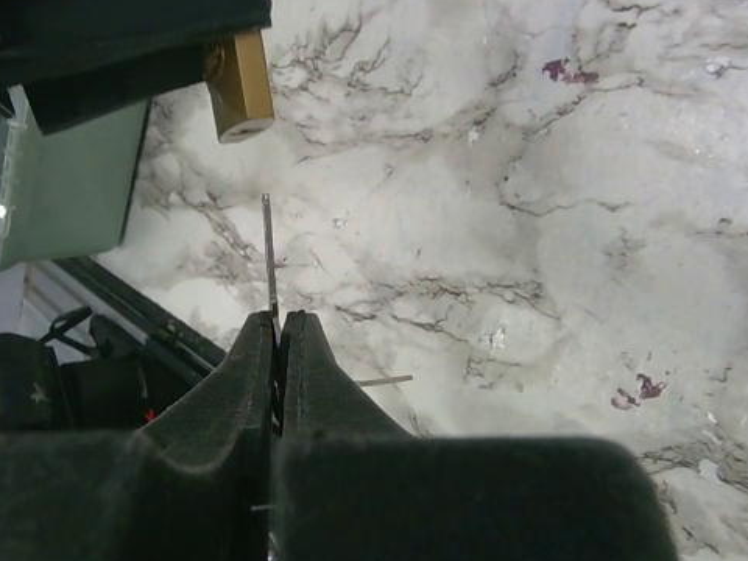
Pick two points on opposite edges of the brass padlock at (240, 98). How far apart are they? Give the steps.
Real size ≈ 3.2 cm
Endpoints: (230, 38), (248, 138)
Size in the image = √((248 − 230)² + (138 − 38)²) = 102 px
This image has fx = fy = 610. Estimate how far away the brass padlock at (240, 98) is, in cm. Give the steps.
Distance = focal length × real size ÷ size in the image = 610 × 3.2 ÷ 102 = 19.1 cm
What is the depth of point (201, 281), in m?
0.454
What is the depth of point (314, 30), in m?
0.369
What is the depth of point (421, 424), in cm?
31.2
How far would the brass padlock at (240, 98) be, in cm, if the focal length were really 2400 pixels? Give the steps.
Distance = focal length × real size ÷ size in the image = 2400 × 3.2 ÷ 102 = 75.3 cm
